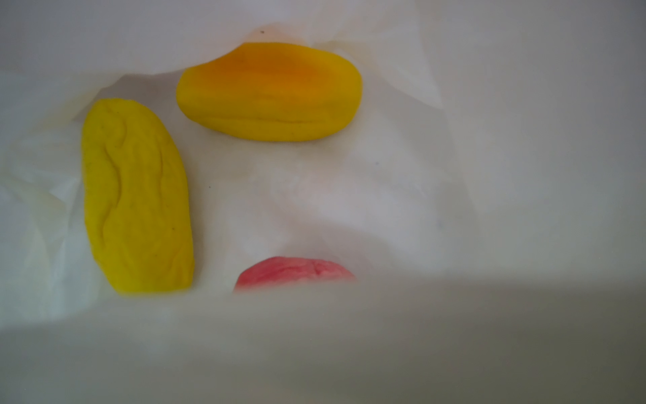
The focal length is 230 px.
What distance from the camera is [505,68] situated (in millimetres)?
180

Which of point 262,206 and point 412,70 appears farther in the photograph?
point 412,70

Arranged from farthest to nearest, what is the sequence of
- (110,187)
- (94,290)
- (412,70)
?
1. (412,70)
2. (94,290)
3. (110,187)

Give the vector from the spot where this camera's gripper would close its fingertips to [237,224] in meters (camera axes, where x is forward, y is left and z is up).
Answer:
(0.053, 0.050, 0.044)

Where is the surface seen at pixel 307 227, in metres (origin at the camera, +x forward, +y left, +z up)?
(0.145, 0.006, -0.008)

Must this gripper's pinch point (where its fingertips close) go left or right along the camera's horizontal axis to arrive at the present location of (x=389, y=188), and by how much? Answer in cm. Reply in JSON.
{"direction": "right", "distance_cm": 5.0}

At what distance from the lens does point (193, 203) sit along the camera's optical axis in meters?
0.154

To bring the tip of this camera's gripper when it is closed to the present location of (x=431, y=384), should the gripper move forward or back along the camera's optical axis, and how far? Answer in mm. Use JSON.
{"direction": "back", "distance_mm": 28}

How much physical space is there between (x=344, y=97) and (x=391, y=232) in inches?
3.42

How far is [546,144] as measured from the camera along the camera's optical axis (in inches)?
6.16

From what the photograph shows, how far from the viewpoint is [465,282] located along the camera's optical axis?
0.133 meters

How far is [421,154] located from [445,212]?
1.63 inches

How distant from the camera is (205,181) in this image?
0.520ft

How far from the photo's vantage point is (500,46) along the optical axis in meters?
0.187

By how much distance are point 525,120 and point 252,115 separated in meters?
0.193

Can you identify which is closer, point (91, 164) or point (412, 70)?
point (91, 164)

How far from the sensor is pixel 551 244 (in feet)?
0.448

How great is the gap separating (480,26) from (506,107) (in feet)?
0.270

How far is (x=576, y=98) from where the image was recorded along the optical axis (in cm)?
16.7

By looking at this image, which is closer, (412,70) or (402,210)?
(402,210)

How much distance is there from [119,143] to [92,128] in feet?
0.058

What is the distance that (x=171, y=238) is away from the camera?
12.6 centimetres

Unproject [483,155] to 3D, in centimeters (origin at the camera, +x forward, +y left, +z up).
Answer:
(15.7, -11.6, 3.8)

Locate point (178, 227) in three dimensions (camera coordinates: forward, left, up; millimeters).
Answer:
(131, 80, -7)

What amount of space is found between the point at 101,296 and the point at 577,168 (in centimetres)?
31.3

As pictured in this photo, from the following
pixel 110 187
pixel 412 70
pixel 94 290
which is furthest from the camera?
pixel 412 70

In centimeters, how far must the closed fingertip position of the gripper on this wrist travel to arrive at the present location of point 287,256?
5.4
